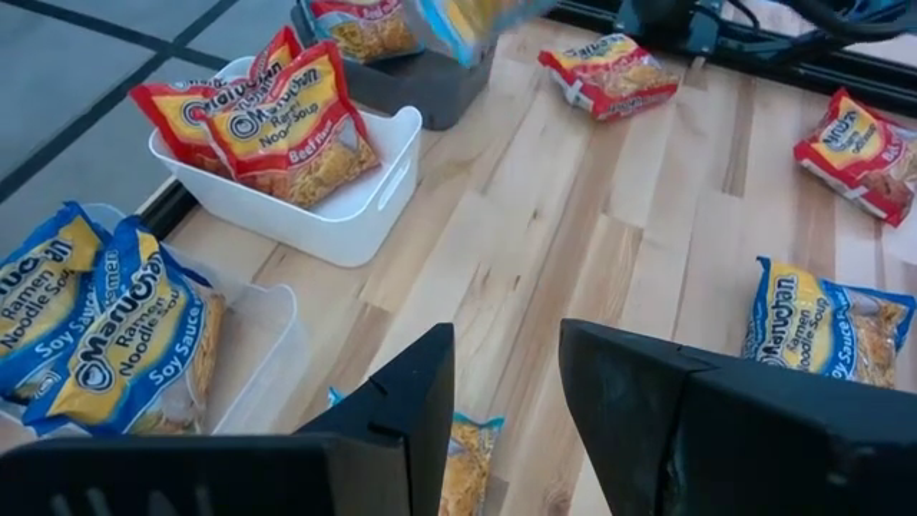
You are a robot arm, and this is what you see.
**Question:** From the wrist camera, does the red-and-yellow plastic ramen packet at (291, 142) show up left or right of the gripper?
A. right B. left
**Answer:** B

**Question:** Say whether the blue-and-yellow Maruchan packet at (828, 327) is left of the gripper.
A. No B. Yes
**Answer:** A

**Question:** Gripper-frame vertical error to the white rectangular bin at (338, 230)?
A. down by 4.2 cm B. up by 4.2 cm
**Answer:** A

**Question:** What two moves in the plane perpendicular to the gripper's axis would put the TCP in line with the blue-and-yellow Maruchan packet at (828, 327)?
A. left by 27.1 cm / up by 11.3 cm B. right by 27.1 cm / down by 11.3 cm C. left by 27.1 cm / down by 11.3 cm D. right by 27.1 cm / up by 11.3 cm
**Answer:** B

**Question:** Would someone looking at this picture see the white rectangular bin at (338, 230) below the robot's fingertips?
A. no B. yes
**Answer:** A

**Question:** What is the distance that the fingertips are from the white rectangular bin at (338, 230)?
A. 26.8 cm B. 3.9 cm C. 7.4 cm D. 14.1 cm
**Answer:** A

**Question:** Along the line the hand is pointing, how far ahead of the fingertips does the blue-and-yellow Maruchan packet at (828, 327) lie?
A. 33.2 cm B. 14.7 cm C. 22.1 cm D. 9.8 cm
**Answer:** C

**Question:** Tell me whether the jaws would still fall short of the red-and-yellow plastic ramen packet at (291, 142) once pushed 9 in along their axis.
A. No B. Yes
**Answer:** B

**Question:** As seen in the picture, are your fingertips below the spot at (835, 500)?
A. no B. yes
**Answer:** A

